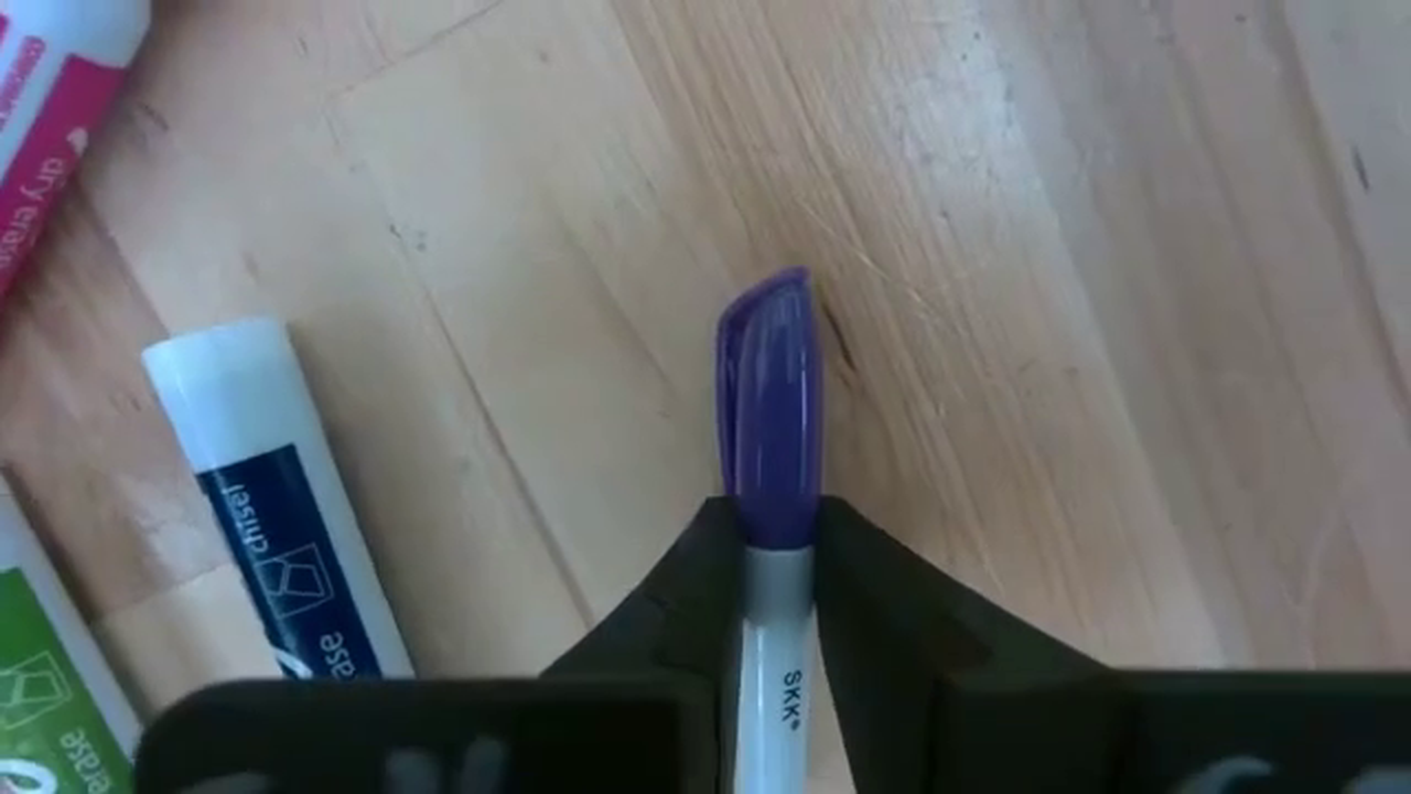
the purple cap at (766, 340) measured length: 37 mm
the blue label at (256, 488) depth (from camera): 97 mm
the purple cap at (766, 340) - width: 14 mm
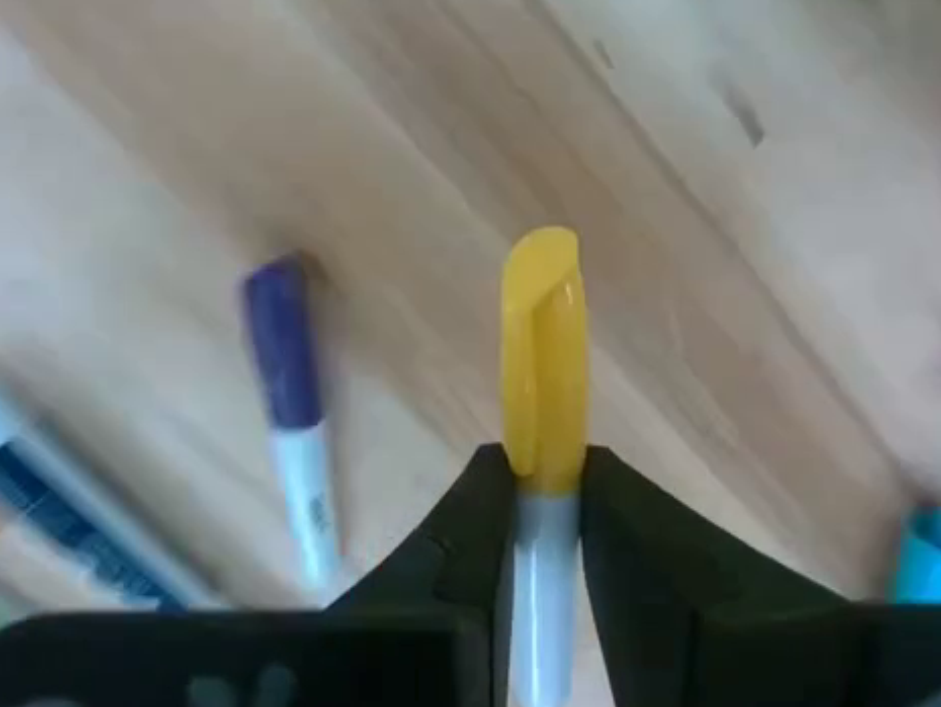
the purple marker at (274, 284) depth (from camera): 134 mm
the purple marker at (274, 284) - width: 11 mm
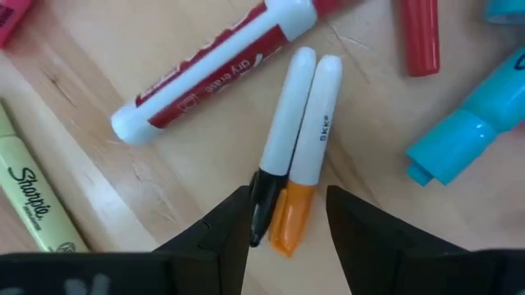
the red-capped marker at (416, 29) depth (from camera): 89 mm
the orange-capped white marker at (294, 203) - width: 11 mm
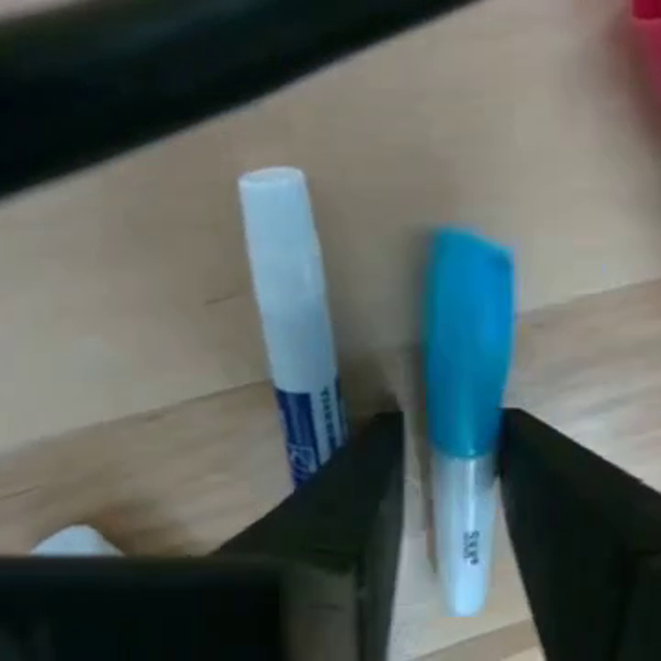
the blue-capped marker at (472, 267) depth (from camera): 87 mm
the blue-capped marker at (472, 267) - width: 12 mm
